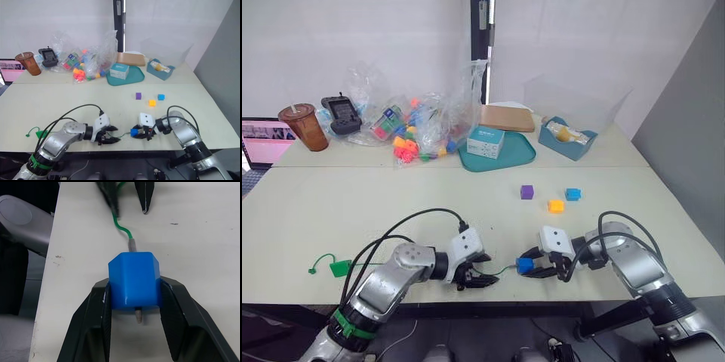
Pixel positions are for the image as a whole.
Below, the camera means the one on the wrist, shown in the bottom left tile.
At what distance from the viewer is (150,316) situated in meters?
0.09

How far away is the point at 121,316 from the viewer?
0.09m

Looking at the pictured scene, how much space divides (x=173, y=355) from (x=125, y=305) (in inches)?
1.28

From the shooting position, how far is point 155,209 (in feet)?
0.41

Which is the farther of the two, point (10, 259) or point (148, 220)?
point (10, 259)

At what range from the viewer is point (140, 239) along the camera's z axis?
11.5 cm

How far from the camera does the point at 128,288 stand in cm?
7.7

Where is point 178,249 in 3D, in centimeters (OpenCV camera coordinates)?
(4.5, -1.6, 11.1)

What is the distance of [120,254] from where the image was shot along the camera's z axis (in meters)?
0.08

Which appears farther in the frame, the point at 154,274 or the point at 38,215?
the point at 38,215

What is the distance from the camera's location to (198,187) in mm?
136

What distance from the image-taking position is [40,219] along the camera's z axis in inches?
11.88

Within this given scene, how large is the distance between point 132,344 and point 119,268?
0.05 metres

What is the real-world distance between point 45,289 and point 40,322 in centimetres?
2.2

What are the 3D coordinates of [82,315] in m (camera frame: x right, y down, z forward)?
(-0.016, 0.020, 0.064)

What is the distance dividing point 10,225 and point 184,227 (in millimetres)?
315

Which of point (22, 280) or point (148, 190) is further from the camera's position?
point (22, 280)
